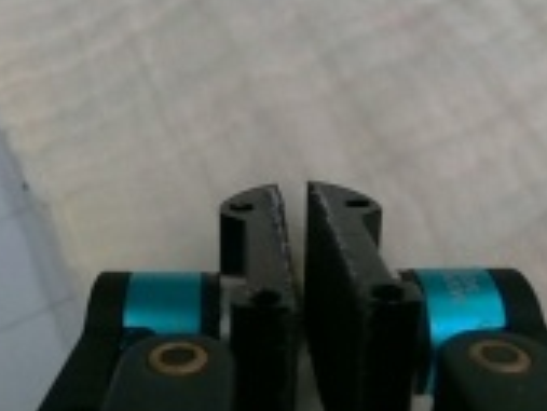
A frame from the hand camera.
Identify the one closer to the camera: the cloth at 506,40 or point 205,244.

Point 205,244

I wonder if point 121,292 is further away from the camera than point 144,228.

No

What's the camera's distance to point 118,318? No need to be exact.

8 centimeters

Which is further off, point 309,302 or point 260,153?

Point 260,153

